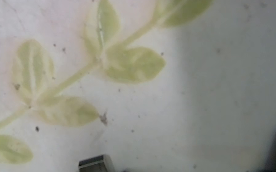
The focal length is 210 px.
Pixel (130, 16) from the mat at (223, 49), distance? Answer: 3.9 cm or so.
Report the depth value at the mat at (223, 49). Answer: Depth: 8.7 cm.
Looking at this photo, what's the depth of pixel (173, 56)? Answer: 8.4 cm, roughly.
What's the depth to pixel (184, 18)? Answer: About 8.0 cm.
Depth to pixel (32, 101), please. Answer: I'd estimate 8.0 cm.
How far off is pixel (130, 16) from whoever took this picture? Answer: That's 7.6 cm.
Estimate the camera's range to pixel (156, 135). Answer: The depth is 9.5 cm.
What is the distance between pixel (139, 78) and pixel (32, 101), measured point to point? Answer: About 4.5 cm apart.
